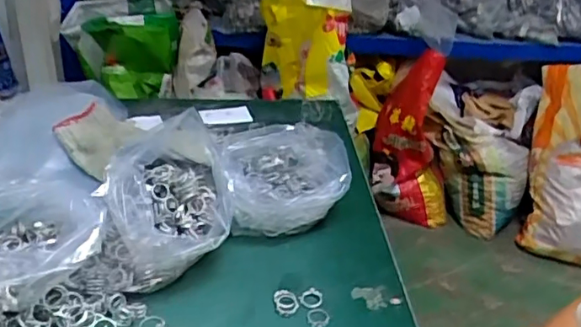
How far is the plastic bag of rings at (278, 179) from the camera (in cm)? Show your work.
Edges: (228, 179), (351, 179)
Physical span: about 14.3 cm
Span in pixels = 351 - 228 = 123 px
Focal length: about 570 px
Distance from the camera = focal length * physical span / span in pixels = 570 * 14.3 / 123 = 66.3 cm
